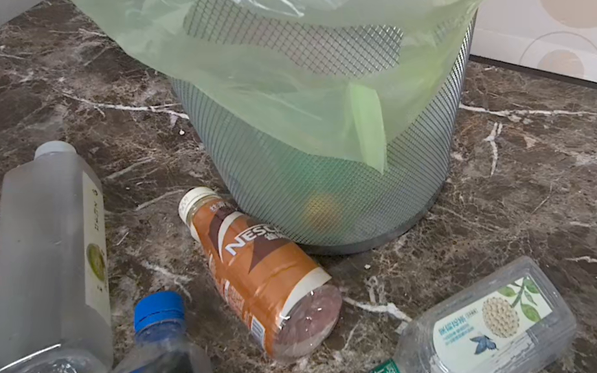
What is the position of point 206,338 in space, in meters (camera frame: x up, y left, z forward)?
(-0.102, 0.061, 0.365)

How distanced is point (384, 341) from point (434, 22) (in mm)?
224

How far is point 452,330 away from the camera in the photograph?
26.6cm

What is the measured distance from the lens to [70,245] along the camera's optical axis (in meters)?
0.366

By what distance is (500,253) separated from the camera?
34.8 centimetres

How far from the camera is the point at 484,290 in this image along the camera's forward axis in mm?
278

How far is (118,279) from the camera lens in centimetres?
41.1

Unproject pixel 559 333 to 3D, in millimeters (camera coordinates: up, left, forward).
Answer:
(-87, -161, 253)

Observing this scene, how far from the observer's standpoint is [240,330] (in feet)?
1.189

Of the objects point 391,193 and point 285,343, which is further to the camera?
point 391,193

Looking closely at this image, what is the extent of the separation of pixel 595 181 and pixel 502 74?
16.6cm

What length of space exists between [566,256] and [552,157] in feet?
0.339

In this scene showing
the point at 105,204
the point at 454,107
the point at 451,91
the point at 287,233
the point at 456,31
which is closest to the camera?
the point at 456,31

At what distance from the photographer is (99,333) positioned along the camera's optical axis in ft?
1.142

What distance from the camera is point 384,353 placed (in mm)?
327

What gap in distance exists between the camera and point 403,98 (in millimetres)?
236

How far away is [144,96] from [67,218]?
203mm

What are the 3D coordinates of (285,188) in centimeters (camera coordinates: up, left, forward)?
(0.0, 0.5, 31.1)

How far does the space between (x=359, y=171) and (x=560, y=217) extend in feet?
0.669

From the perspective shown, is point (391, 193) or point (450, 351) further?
point (391, 193)

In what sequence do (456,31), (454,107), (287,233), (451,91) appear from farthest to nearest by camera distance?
(287,233) → (454,107) → (451,91) → (456,31)

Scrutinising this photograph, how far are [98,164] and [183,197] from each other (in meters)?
0.132

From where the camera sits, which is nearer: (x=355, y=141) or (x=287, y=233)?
(x=355, y=141)
